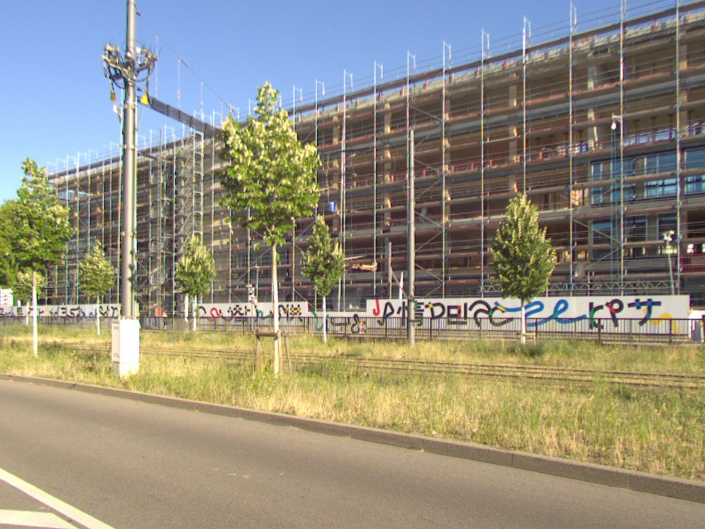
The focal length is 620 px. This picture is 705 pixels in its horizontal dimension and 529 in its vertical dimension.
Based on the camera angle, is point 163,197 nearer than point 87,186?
Yes

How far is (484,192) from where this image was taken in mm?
52986

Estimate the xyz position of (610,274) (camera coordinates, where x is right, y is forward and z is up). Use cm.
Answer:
(1710, 4274, -69)

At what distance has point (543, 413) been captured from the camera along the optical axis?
8.46 metres

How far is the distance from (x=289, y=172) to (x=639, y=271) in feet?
117

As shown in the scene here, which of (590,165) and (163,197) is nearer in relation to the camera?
(590,165)

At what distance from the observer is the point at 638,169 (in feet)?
139

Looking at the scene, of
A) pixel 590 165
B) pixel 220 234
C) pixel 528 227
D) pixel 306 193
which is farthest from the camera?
pixel 220 234

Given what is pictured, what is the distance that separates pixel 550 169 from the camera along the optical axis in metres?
45.8

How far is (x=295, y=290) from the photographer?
55.7 metres

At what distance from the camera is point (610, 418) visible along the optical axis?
26.4 feet

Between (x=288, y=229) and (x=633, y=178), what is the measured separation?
3408 cm

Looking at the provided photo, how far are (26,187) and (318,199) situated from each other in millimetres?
10649

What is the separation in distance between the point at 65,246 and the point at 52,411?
1137 centimetres

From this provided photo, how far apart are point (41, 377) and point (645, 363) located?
17182 mm

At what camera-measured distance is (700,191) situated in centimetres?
3997

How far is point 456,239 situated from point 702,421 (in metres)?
46.3

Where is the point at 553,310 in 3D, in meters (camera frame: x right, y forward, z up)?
(11.85, 37.72, -2.69)

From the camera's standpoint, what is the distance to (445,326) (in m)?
41.4

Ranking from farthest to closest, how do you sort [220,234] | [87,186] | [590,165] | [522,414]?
1. [87,186]
2. [220,234]
3. [590,165]
4. [522,414]

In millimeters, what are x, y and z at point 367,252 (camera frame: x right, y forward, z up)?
(1435, 62856, 1196)

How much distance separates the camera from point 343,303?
5266cm

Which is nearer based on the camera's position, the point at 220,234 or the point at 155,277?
the point at 220,234
